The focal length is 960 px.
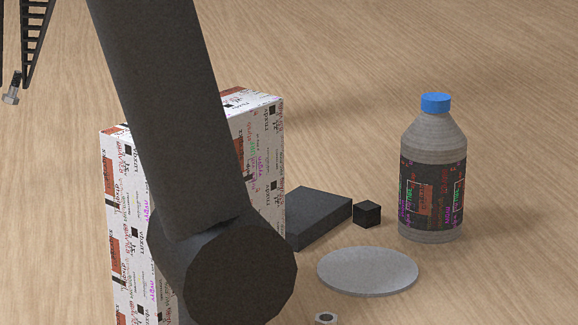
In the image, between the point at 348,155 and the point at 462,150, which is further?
the point at 348,155

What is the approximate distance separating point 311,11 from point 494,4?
39.2cm

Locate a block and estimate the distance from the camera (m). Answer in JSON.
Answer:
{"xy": [366, 214], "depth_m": 1.026}

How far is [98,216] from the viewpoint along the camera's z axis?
1.07 meters

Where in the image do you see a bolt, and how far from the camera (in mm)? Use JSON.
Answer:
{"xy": [13, 89], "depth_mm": 802}

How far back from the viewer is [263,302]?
2.055 feet

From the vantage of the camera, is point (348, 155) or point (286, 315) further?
point (348, 155)

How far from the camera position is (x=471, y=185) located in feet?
3.74

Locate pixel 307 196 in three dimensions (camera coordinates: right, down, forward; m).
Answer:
(0.020, 0.038, 1.061)

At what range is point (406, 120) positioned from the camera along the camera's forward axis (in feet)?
4.46

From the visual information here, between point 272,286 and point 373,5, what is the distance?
1491mm

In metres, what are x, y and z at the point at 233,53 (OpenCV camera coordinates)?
(-0.097, -0.191, 1.696)

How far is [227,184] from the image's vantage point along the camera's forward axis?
23.77 inches

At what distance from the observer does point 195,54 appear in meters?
0.57

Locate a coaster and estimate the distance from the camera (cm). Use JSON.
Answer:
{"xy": [367, 271], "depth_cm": 93.5}

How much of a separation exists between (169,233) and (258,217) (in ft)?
0.19

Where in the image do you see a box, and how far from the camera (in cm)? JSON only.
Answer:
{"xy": [313, 215], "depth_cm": 101.7}

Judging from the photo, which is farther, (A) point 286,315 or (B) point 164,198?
(A) point 286,315

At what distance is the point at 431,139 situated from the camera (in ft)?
3.16

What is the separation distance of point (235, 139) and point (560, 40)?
1108 mm

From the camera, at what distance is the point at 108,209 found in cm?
79.3
